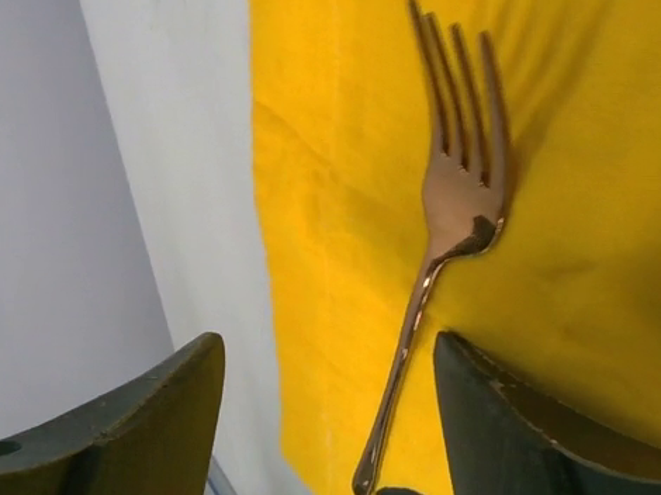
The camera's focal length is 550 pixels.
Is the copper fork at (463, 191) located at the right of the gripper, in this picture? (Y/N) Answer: Y
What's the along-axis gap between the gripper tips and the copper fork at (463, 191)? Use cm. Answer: Around 0.5 cm to go.
